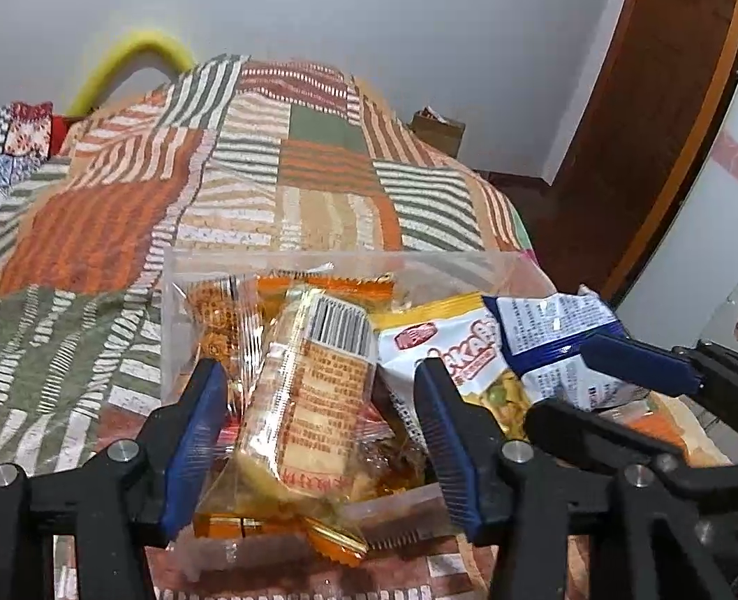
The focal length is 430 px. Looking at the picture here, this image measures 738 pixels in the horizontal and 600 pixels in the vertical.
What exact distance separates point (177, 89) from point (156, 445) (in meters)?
0.624

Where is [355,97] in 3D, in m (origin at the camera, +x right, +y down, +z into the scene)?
(-0.018, -0.327, 0.643)

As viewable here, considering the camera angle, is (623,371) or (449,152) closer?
(623,371)

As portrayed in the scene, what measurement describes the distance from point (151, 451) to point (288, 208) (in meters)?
0.313

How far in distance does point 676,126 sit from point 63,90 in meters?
2.521

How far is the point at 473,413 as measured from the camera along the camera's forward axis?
9.6 cm

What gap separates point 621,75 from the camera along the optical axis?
1.716m

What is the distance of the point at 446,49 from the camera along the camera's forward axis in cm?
155.3

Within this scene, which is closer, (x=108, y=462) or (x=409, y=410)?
(x=108, y=462)

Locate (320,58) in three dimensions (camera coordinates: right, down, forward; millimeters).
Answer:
(-165, -888, 1399)

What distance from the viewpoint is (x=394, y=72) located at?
5.093ft

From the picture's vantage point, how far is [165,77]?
3.939 ft

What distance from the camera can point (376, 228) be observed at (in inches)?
15.21

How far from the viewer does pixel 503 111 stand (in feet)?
6.253

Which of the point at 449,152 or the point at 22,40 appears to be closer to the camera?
the point at 22,40

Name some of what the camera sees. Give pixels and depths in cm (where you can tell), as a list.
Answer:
- patchwork bedspread (253, 158): 44.7 cm
- wooden door (671, 53)
- orange-wrapped cake packet (313, 401): 13.0 cm
- clear plastic box (211, 270)

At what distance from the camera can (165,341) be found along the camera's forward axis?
0.167 metres

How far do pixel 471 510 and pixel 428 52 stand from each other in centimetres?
181.4
